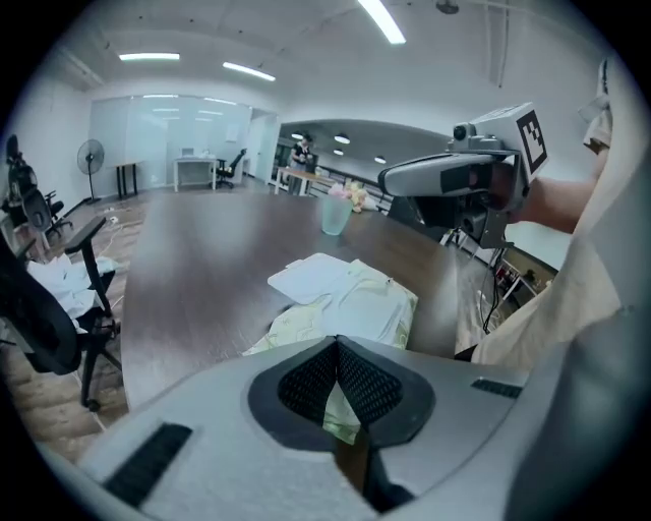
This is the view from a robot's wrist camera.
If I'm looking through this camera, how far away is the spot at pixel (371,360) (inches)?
3 inches
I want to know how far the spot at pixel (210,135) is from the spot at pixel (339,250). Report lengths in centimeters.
511 centimeters
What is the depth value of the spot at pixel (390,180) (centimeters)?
12 centimeters
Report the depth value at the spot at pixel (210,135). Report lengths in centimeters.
274 centimeters
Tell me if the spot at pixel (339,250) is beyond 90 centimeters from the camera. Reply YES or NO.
NO
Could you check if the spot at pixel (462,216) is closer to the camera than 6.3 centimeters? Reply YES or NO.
NO
